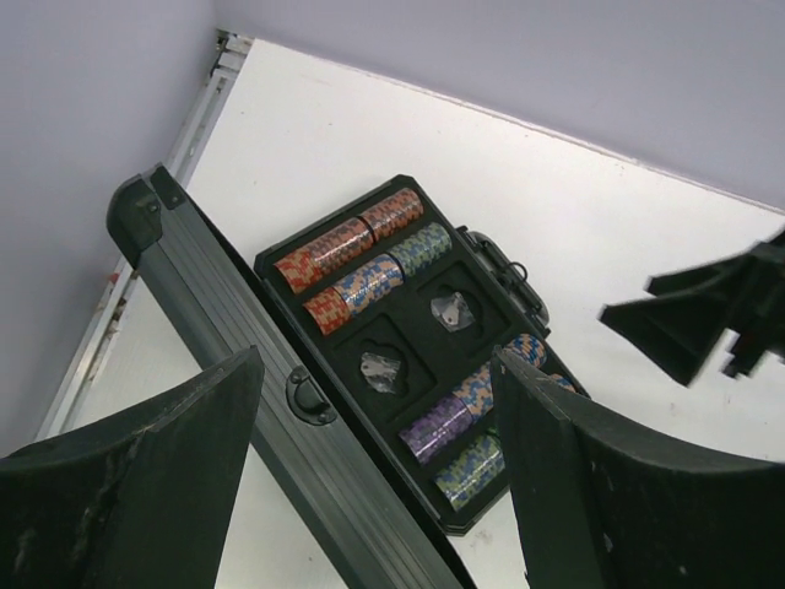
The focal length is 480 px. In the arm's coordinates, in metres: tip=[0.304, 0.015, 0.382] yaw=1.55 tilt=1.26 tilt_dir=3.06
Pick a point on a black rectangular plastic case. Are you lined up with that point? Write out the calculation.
Black rectangular plastic case: pixel (325, 436)
Spot straight below the gripper: (340, 414)
Gap right in the image: about -0.007 m
Gap up in the image: about -0.011 m
Image right, in the arm's axes = (cos(yaw), sin(yaw)) = (cos(1.55), sin(1.55)) = (0.021, 1.000)
Image up, in the arm's axes = (-sin(yaw), cos(yaw)) = (-1.000, 0.021)
Move = gap right * image right + gap up * image up = -0.007 * (0.021, 1.000) + (-0.011) * (-1.000, 0.021) = (0.011, -0.007) m
Target = tip + move = (0.304, 0.015) + (0.011, -0.007) = (0.315, 0.008) m
Length of the move = sqrt(0.011^2 + (-0.007)^2) = 0.013 m
Lined up (within 0.02 m)? 0.013 < 0.02, so yes
